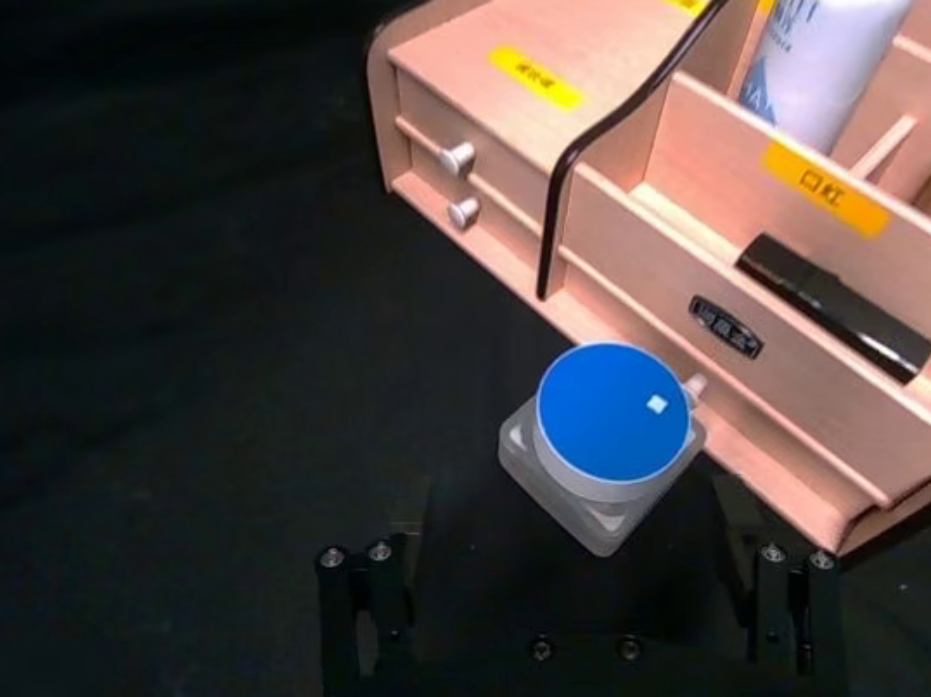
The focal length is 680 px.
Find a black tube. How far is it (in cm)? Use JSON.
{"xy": [838, 308], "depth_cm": 25.7}
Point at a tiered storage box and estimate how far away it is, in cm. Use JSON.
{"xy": [578, 40], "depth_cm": 31.8}
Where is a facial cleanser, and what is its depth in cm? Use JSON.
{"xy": [838, 12], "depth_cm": 22.4}
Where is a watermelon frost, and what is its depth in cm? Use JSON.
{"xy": [613, 421], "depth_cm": 23.2}
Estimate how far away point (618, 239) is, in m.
0.262
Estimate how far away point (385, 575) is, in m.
0.133
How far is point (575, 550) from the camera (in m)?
0.260
